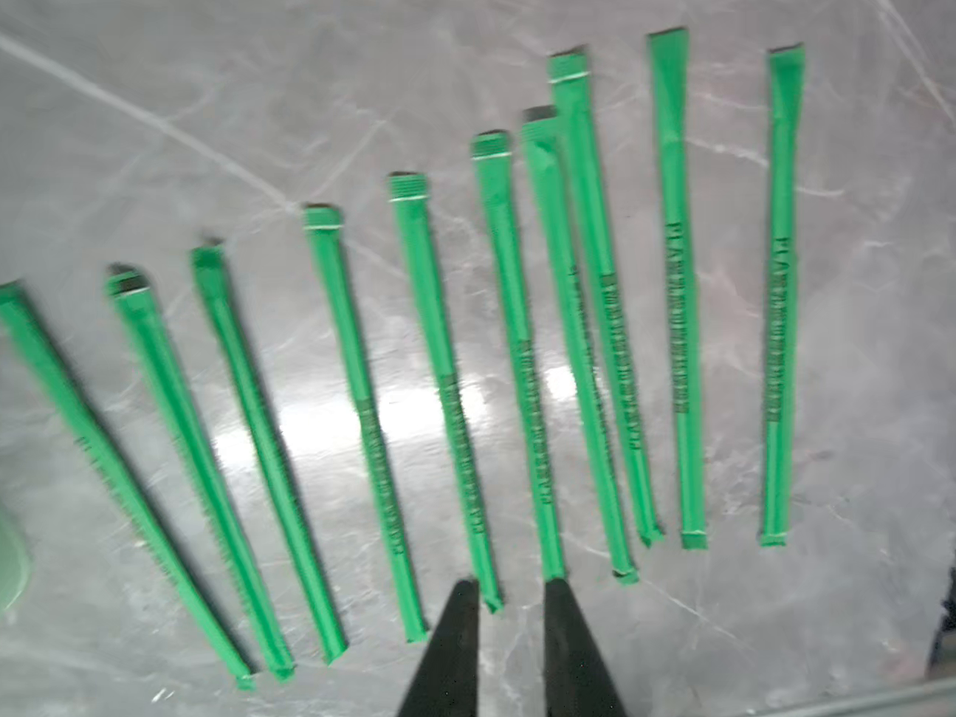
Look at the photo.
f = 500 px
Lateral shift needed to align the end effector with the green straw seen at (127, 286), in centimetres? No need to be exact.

Left 15 cm.

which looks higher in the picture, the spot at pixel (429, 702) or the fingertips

The fingertips.

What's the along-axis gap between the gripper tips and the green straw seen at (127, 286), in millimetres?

124 mm.

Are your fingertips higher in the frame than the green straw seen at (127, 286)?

No.

